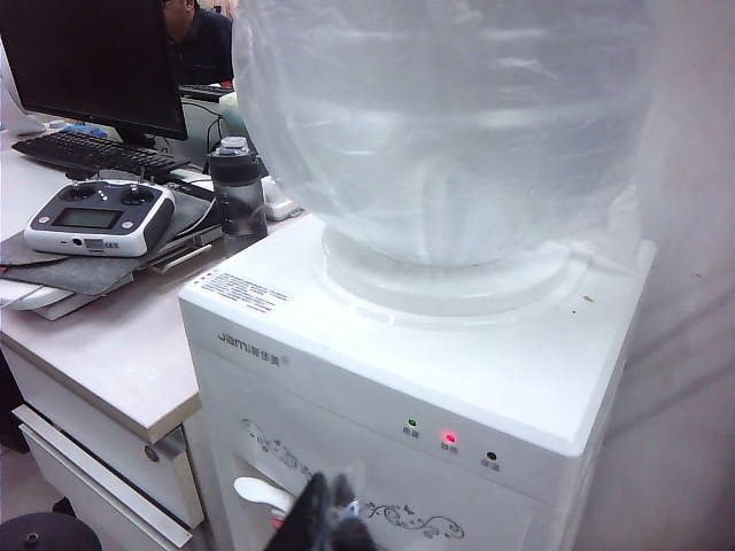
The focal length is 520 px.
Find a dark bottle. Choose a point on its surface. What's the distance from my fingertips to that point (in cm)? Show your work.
Where the fingertips would meet: pixel (325, 477), depth ≈ 9.6 cm
Dark bottle: pixel (237, 191), depth ≈ 75.9 cm
Ahead = object depth − fingertip depth = 75.9 − 9.6 = 66.3 cm
Right of the fingertips ≈ -19.0 cm
Down from the fingertips ≈ -15.7 cm
Total distance = √(ahead² + right² + down²) = √(66.3² + (-19.0)² + (-15.7)²) = 70.7 cm
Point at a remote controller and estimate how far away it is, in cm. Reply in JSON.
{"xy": [97, 215], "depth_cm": 74.2}
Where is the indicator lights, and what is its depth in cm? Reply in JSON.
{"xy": [448, 439], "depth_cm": 29.6}
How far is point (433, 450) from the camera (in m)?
0.305
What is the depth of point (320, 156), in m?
0.290
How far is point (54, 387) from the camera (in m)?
0.712
